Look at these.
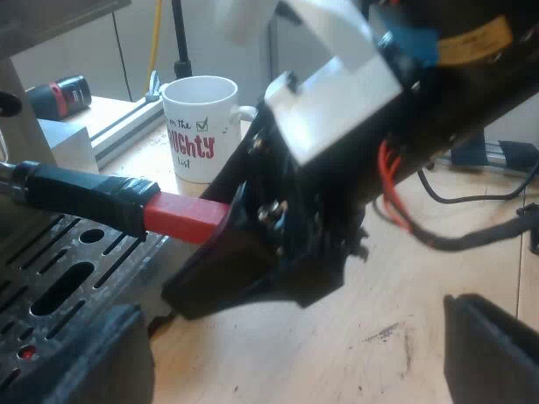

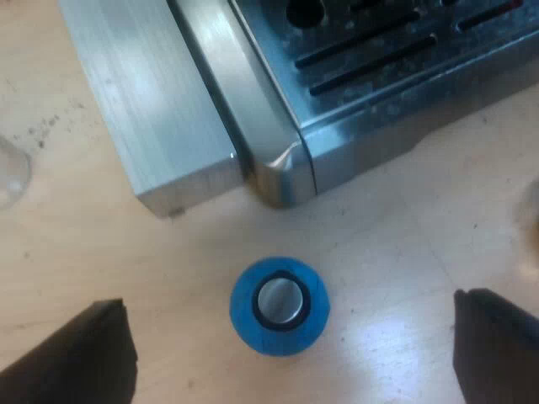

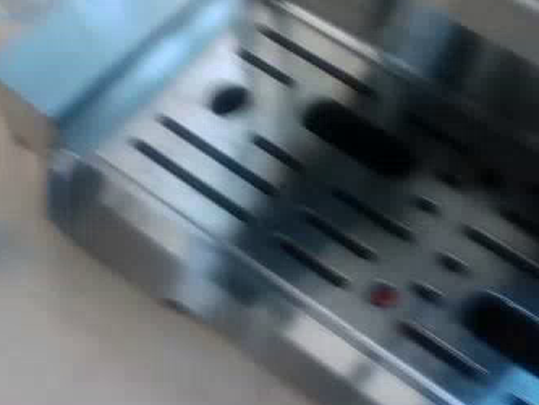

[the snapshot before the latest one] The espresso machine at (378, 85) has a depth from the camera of 9.3 inches.
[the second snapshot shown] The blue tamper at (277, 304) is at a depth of 9.8 inches.
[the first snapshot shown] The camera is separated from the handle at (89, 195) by 11.4 inches.
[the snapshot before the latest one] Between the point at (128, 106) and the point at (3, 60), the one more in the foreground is the point at (128, 106).
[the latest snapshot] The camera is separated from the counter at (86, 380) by 16.8 inches.
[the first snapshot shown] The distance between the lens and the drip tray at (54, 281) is 15.0 inches.
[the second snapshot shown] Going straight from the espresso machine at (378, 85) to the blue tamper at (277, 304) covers 4.5 inches.
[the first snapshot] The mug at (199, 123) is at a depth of 21.7 inches.
